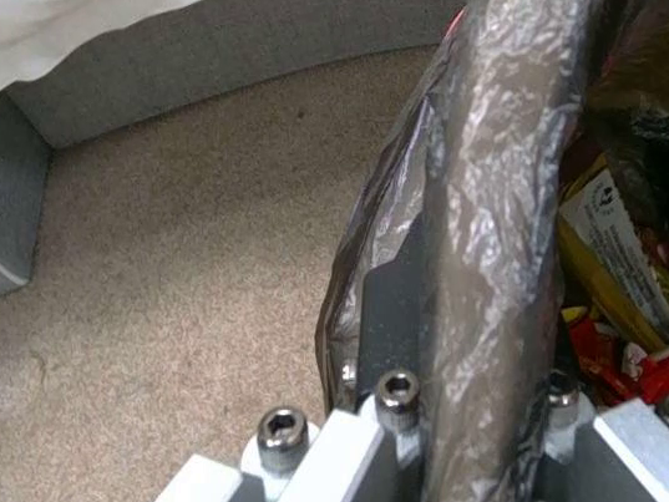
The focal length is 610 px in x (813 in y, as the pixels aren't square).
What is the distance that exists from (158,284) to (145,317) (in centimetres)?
2.6

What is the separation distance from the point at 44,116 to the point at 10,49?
267mm

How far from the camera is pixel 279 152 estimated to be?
0.623 m

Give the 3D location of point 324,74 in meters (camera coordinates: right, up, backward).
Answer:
(-0.009, 0.142, -0.648)

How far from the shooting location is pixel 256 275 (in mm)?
571

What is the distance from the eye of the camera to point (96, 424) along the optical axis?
22.08 inches

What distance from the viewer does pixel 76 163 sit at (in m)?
0.714

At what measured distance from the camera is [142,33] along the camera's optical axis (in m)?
0.629

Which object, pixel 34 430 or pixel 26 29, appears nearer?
pixel 26 29

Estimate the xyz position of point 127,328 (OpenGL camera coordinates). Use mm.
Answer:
(-191, -53, -594)

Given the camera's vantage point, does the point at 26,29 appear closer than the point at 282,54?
Yes

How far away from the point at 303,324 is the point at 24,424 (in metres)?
0.267

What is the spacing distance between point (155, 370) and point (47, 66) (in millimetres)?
212

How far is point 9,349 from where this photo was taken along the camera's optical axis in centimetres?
63.0

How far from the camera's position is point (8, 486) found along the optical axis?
56.5 cm

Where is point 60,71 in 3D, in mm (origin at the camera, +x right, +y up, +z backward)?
(-285, 142, -659)

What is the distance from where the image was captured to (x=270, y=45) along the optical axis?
25.24 inches

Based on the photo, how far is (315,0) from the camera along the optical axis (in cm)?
60.5

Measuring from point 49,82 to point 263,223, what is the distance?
274 millimetres

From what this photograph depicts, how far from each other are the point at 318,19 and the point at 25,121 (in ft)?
1.127
